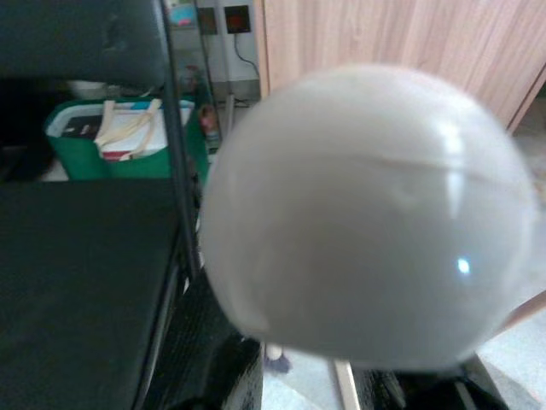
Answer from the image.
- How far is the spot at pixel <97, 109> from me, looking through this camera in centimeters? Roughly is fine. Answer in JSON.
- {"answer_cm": 96}
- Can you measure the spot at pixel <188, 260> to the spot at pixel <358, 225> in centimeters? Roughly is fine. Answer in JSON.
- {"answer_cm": 42}
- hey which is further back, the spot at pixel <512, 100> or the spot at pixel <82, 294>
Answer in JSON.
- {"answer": "spot at pixel <512, 100>"}
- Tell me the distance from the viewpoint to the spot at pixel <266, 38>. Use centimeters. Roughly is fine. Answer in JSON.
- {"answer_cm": 64}
